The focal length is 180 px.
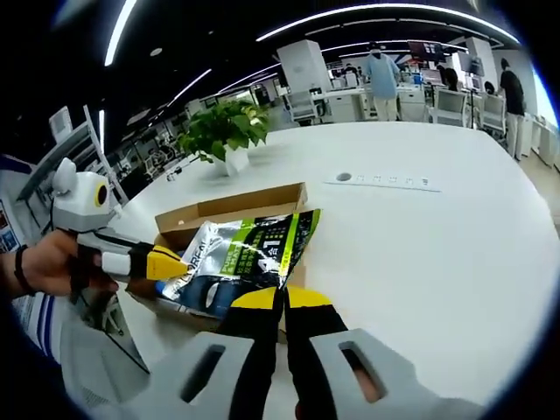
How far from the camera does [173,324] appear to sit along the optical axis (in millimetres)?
242

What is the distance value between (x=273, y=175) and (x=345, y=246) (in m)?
0.37

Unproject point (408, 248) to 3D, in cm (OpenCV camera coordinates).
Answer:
(20.0, 6.5, 23.5)

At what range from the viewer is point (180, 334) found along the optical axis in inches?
8.75

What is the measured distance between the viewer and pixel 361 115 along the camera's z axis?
108.44 inches

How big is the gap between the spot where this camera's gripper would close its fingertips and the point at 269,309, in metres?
0.05

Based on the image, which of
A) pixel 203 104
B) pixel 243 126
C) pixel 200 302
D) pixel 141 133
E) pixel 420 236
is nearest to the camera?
pixel 200 302

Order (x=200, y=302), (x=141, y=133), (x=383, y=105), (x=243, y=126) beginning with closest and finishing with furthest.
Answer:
(x=200, y=302)
(x=243, y=126)
(x=383, y=105)
(x=141, y=133)

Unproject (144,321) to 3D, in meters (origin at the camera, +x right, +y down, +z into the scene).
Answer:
(-0.287, 0.242, 0.252)

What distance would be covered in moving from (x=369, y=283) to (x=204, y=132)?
2.062ft

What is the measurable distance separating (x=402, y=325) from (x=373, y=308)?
49mm

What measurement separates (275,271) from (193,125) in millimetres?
590

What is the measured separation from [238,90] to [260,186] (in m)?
6.49

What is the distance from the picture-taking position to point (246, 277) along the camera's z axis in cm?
15.4

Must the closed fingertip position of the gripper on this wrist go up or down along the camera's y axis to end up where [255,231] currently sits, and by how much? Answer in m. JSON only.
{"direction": "up", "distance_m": 0.029}

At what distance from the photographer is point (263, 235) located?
0.18m

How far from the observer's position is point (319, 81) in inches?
167.17

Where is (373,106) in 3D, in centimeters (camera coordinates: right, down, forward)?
(138.3, -150.9, 221.9)

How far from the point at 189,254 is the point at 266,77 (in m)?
6.52

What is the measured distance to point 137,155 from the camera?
4758mm

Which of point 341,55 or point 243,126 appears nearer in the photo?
point 243,126

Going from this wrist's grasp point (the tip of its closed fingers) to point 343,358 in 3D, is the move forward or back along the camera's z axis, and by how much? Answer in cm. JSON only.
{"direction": "back", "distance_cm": 8.4}

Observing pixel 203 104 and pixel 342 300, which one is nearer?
pixel 342 300

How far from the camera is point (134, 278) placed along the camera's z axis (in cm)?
13.4

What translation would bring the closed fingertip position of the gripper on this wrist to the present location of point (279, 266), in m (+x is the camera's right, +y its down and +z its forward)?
(-0.012, -0.005, 0.023)

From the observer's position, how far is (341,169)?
1.602ft

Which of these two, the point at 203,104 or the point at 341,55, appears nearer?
the point at 341,55
